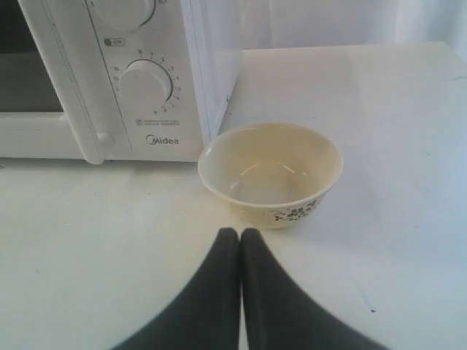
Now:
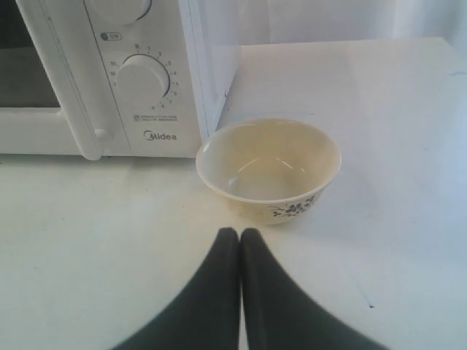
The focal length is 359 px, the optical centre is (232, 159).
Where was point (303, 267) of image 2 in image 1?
[305, 271]
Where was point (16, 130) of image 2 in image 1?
[19, 135]
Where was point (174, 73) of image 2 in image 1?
[176, 78]
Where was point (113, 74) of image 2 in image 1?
[116, 78]
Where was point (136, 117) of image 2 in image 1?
[139, 122]
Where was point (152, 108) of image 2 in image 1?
[155, 112]
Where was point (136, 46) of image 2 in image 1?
[139, 51]
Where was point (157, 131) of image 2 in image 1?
[160, 135]
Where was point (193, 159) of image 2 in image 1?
[194, 163]
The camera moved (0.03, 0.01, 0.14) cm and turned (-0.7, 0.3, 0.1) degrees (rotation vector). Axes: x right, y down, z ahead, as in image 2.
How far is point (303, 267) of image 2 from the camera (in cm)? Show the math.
Same point in image 1: (305, 271)
Lens distortion: small
Corrected for the turn = (305, 271) rotated by (0.7, -0.3, -0.1) degrees = (303, 266)
Parallax in y = 266 - 267 = -1 px, too small to triangulate
Estimated depth ≈ 27.9 cm
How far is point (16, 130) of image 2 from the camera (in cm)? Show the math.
Same point in image 1: (19, 135)
Lens distortion: small
Corrected for the turn = (19, 135) rotated by (0.7, -0.3, -0.1) degrees = (16, 131)
Parallax in y = 131 - 130 = 1 px, too small to triangulate
Estimated depth ≈ 40.4 cm
